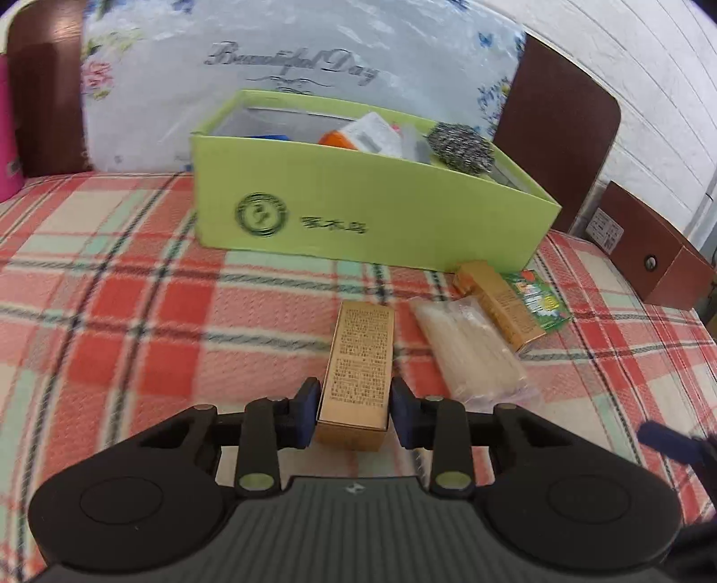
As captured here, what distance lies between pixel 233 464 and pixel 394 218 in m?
0.185

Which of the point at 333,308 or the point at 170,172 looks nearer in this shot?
the point at 333,308

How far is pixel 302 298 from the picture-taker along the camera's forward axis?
21.8cm

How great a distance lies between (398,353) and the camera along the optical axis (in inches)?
8.06

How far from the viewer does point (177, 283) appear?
20.0 centimetres

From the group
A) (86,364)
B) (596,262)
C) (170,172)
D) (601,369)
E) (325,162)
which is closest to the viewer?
(86,364)

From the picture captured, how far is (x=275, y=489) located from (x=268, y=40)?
1.160 ft

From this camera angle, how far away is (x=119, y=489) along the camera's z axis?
0.049 meters

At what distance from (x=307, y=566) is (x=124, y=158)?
1.400ft

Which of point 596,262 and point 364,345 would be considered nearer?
point 364,345

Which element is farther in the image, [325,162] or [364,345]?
[325,162]

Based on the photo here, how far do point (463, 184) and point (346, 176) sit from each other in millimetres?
81

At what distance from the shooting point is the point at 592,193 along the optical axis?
433 mm

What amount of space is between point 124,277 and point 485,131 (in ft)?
1.294

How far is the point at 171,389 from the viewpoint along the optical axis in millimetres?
152

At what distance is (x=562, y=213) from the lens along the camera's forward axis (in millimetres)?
430

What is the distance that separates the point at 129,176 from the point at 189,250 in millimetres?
171

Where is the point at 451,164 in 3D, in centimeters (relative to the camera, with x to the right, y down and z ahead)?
(9.2, -13.2, 28.7)

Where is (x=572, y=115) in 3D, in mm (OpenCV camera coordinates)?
(292, -250, 320)

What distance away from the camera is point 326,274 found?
24.0 cm

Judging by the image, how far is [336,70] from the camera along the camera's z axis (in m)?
0.276

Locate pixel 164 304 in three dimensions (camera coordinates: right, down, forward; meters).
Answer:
(-0.120, 0.001, 0.187)

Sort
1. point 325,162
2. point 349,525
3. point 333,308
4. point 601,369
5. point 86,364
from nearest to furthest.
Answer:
1. point 349,525
2. point 86,364
3. point 325,162
4. point 333,308
5. point 601,369
